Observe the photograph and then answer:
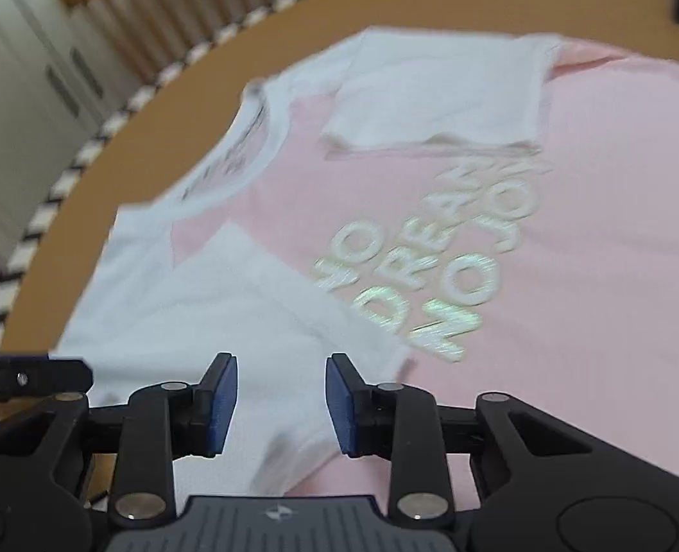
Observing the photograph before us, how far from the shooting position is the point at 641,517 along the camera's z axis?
2.01 inches

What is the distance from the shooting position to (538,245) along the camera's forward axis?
238 mm

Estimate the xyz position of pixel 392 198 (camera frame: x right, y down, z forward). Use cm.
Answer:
(3.2, -4.6, 28.8)

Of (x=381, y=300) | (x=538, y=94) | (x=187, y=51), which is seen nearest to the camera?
(x=381, y=300)

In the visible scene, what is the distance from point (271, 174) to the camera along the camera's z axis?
0.331m

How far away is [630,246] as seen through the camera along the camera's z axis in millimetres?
221

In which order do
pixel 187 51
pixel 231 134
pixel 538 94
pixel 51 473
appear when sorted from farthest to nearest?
pixel 187 51, pixel 231 134, pixel 538 94, pixel 51 473

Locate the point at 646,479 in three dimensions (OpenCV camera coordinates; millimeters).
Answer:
(49, 31, 59)

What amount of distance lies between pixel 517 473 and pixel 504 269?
18.2 cm

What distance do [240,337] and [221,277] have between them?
49 millimetres

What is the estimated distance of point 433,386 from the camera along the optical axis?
206 millimetres

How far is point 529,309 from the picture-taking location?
21.7cm

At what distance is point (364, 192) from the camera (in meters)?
0.297

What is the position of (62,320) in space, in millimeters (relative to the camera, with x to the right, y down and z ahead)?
(-193, 33, 299)

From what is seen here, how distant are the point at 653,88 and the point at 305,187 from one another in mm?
274

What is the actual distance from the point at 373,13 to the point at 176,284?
35.5 cm

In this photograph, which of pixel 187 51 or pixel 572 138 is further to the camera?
pixel 187 51

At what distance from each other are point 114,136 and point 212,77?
0.120 metres

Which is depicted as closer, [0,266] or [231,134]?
[231,134]

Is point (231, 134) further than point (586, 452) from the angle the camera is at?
Yes

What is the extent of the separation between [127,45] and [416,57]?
0.792 meters

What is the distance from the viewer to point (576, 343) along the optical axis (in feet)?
0.649

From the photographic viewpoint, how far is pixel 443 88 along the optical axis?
1.098ft
